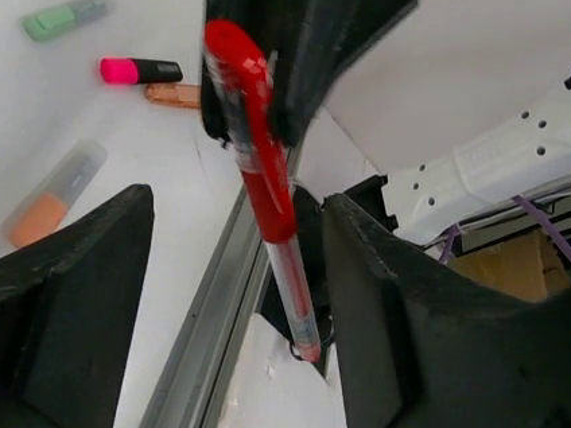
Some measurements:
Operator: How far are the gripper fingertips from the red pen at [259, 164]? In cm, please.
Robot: Distance is 3.4 cm.
